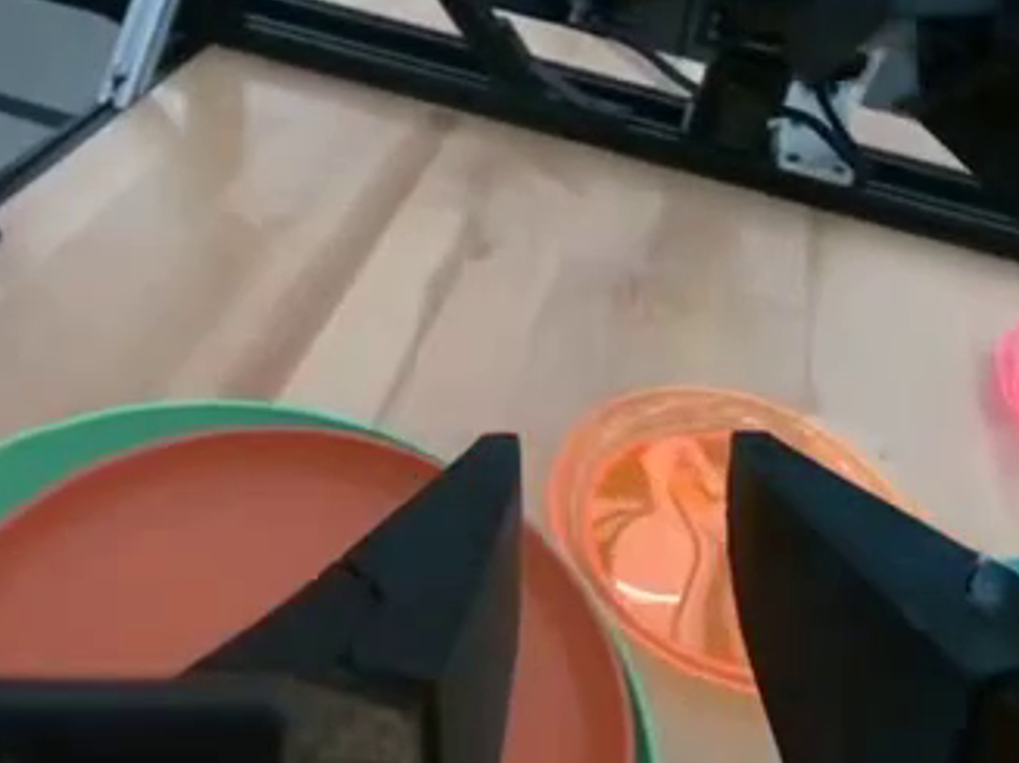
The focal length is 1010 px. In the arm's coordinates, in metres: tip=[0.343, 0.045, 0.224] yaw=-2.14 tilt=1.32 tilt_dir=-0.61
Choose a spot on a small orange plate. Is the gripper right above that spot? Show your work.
Small orange plate: at (637, 474)
Spot straight below the gripper: below the picture
Error right in the picture ≈ 0.077 m
Error up in the picture ≈ 0.237 m
Picture right, in the arm's axes = (cos(yaw), sin(yaw)) = (cos(-2.14), sin(-2.14)) = (-0.539, -0.842)
Picture up, in the arm's axes = (-sin(yaw), cos(yaw)) = (0.842, -0.539)
Move = error right * picture right + error up * picture up = 0.077 * (-0.539, -0.842) + 0.237 * (0.842, -0.539) = (0.158, -0.193) m
Goal = tip + move = (0.343, 0.045) + (0.158, -0.193) = (0.501, -0.148) m
Length of the move = sqrt(0.158^2 + (-0.193)^2) = 0.249 m
Lined up (within 0.02 m)? 0.249 >= 0.02, so no
